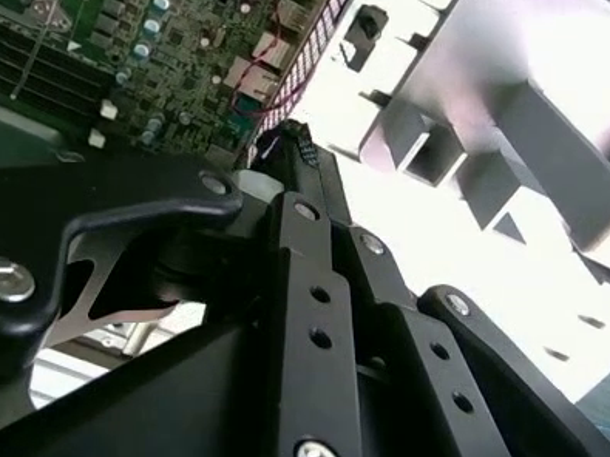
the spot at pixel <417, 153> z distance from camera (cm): 37
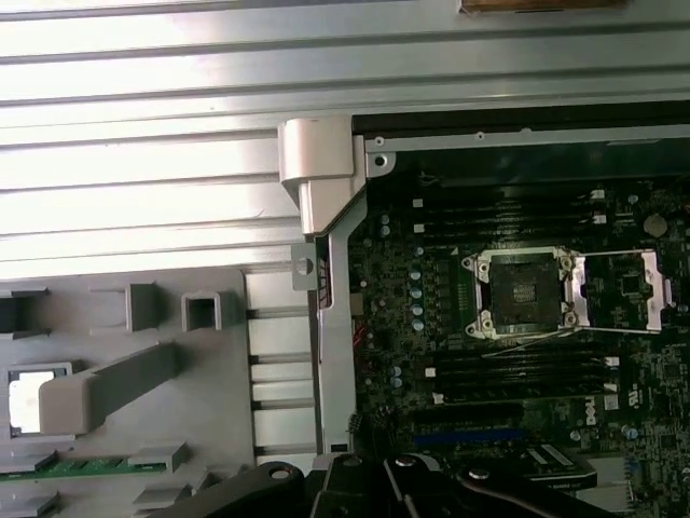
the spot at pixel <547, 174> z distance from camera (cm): 33
